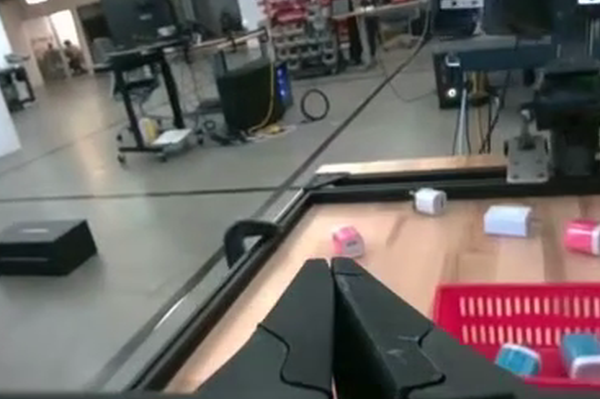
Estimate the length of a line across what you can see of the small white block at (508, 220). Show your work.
Real size: about 4.8 cm
Edges: (484, 220), (528, 220)
Apparent size = 528 - 484 = 44 px
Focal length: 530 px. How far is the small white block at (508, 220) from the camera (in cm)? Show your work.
Distance from the camera = focal length * real size / apparent size = 530 * 4.8 / 44 = 57.8 cm
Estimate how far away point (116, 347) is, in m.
2.04
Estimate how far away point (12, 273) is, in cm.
290.5
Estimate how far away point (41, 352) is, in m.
2.12
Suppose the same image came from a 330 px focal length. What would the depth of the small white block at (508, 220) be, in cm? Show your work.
Distance from the camera = focal length * real size / apparent size = 330 * 4.8 / 44 = 36.0 cm
